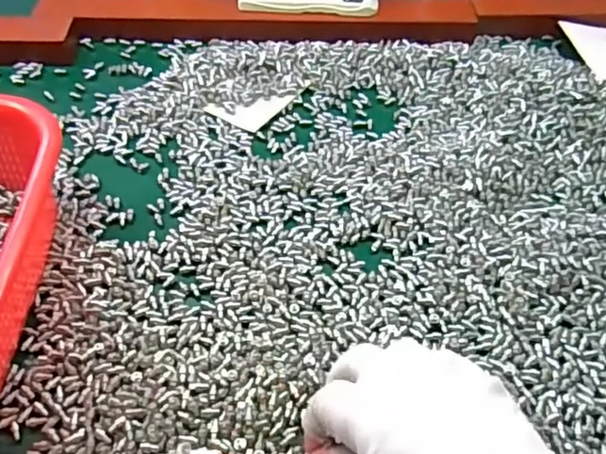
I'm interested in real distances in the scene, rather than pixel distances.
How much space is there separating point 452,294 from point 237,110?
9.04 inches

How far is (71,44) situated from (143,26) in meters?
0.068

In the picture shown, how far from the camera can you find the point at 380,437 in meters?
0.226

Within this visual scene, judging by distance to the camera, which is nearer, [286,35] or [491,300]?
[491,300]

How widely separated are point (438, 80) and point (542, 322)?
0.764 feet

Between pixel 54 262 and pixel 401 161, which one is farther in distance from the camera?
pixel 401 161

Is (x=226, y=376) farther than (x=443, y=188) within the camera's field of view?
No

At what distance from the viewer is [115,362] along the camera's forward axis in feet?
1.031

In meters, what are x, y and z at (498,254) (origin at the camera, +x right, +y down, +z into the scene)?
(0.126, 0.018, 0.372)

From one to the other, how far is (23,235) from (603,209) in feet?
1.224

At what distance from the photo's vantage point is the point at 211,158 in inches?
17.05

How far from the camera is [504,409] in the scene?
0.797 ft

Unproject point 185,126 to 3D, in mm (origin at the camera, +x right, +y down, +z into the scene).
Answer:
(-93, -78, 455)

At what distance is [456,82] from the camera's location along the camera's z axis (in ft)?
1.590

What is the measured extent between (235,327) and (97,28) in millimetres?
348

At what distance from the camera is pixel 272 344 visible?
32.6 centimetres

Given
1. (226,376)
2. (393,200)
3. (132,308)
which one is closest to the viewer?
(226,376)

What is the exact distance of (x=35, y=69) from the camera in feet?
1.653

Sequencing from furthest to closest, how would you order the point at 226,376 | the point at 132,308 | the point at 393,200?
the point at 393,200 → the point at 132,308 → the point at 226,376

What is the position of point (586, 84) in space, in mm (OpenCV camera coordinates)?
(226, -113, 465)

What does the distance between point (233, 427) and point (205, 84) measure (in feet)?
0.968

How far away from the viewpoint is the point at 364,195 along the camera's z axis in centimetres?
41.0

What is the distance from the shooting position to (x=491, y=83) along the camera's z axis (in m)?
0.479
